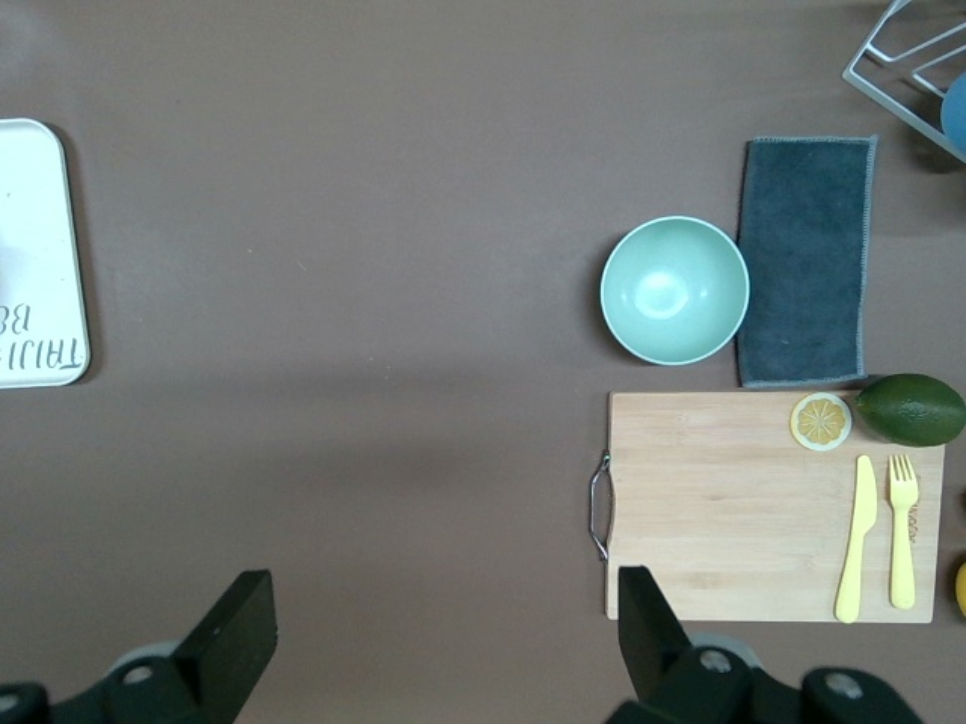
[request] How about the lemon slice at (820, 421), does it exceed 0.1 m across?
[reply] Nope
[request] What's the as-the-crow-flies distance from the yellow fork at (903, 489) to the lemon slice at (820, 421)?
[reply] 0.107 m
